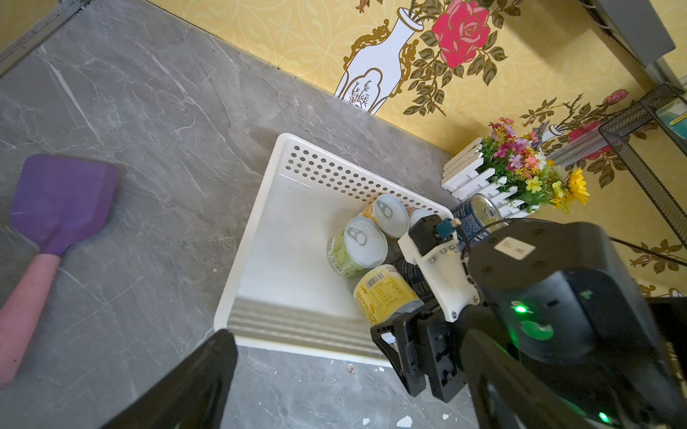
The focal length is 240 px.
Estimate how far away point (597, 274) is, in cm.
11.0
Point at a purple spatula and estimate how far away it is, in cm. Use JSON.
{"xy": [65, 188], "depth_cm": 25.9}
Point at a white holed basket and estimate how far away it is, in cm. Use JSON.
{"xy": [287, 307], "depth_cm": 32.4}
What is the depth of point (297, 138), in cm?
35.1
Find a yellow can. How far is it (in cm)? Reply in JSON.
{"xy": [385, 297], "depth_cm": 31.0}
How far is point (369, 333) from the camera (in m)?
0.36
